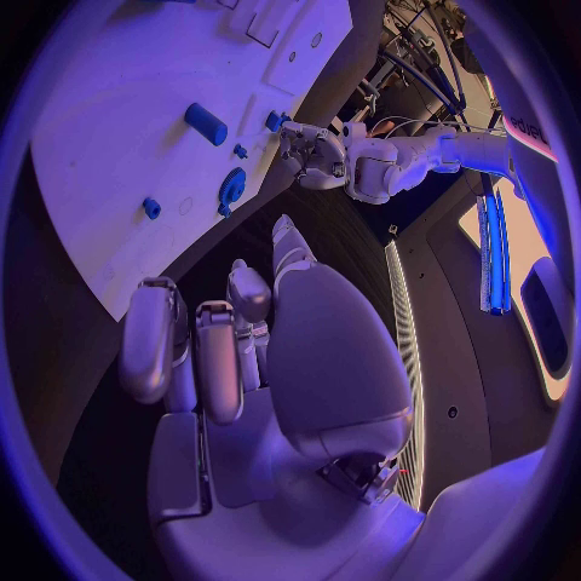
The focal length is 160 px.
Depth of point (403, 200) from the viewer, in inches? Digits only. 88.4
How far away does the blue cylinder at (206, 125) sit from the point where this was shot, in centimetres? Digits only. 9.1
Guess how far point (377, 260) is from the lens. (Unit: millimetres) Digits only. 2197
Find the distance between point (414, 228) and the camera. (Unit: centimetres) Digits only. 220.7
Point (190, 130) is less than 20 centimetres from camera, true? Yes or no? Yes
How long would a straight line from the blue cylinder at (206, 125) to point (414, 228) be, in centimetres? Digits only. 318.3
